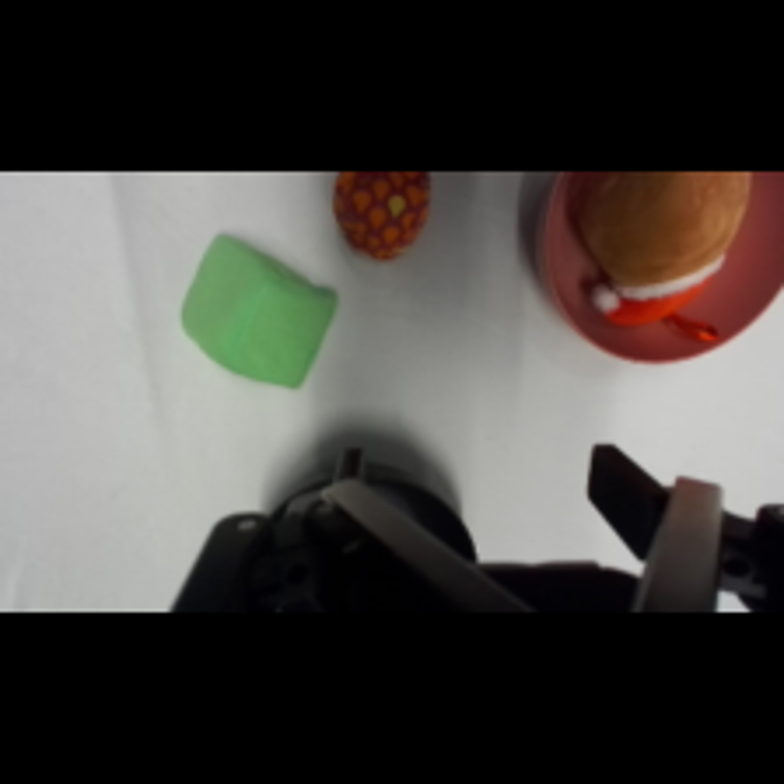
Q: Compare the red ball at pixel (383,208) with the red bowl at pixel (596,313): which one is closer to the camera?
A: red ball
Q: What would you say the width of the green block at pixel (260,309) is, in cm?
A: 10.1
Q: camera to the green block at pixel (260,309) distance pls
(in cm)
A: 28.5
